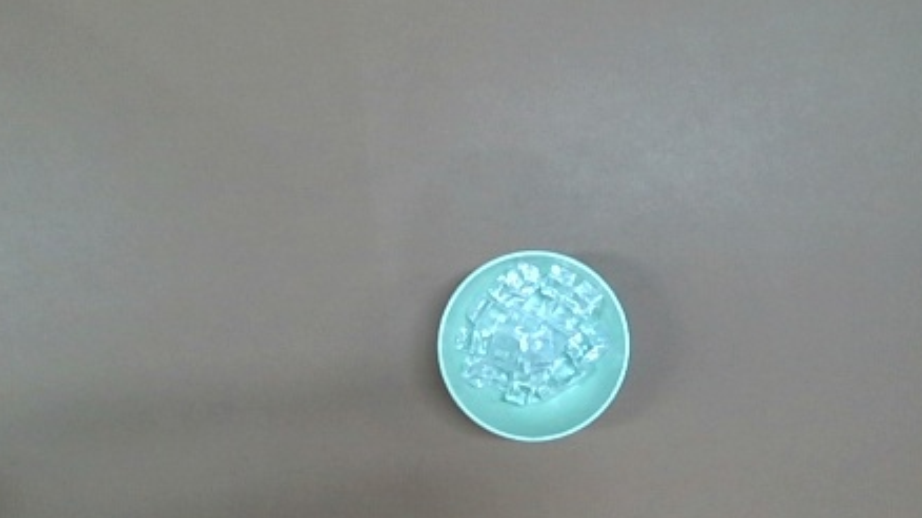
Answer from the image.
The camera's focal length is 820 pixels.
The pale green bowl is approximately 13.5 cm in width.
